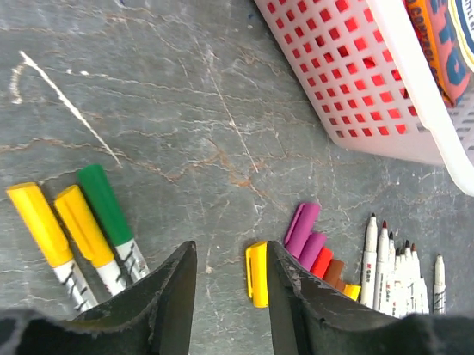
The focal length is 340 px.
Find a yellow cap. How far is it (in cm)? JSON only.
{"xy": [27, 197], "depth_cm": 14.8}
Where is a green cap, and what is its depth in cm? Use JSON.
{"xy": [91, 176], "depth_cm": 16.0}
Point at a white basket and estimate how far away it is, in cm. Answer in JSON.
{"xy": [346, 47], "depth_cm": 17.7}
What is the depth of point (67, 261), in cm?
15.8
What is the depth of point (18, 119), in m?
0.16
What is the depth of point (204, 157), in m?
0.20
